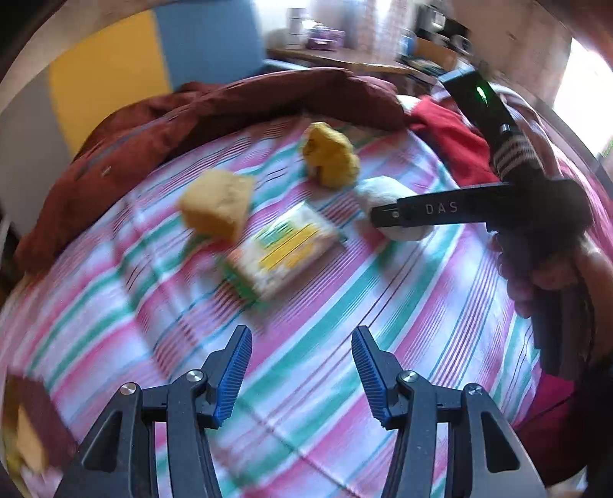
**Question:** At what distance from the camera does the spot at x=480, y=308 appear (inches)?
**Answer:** 7.6 in

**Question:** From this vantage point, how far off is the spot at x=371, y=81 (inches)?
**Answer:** 13.7 in

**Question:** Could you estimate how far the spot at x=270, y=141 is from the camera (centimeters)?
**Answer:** 30.1 cm

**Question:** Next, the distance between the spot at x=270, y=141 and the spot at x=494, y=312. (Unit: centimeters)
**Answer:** 35.9 cm

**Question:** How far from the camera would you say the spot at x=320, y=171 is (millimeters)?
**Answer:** 245 mm

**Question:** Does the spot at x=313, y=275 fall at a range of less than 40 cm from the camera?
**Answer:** Yes

